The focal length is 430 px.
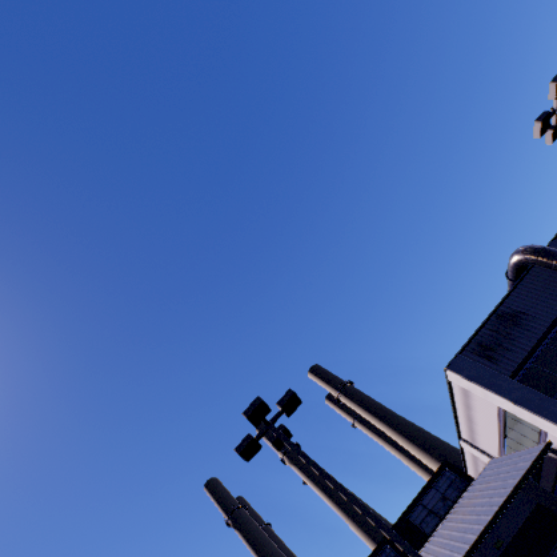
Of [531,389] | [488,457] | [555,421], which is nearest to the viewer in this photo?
[555,421]

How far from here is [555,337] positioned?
19356mm

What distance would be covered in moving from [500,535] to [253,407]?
17545 millimetres

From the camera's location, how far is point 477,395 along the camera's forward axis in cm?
1934

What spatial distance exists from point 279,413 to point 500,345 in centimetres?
1257

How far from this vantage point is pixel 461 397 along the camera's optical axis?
21.2 meters

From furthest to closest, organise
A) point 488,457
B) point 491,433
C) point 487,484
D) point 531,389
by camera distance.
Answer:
1. point 488,457
2. point 491,433
3. point 487,484
4. point 531,389

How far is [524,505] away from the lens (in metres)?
21.1

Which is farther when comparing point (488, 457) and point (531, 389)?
point (488, 457)

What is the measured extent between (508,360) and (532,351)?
3.43 ft

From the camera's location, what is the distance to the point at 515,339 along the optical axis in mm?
19829

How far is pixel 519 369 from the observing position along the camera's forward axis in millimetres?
18784

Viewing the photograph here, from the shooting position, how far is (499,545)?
20.2 m

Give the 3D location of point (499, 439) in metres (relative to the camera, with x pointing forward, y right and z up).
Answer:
(21.53, 11.13, -8.35)

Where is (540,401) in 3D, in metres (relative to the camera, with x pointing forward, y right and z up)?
(17.35, 10.47, -5.13)

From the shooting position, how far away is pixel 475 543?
1580 centimetres

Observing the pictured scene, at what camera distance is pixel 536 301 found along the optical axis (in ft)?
68.1

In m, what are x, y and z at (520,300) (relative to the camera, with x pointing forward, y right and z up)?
(21.11, 11.46, -1.30)

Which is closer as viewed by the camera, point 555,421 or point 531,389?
point 555,421

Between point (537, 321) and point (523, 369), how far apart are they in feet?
8.68

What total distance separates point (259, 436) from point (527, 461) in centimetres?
1278

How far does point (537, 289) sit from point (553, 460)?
782 centimetres

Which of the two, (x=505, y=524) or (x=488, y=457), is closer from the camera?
(x=505, y=524)
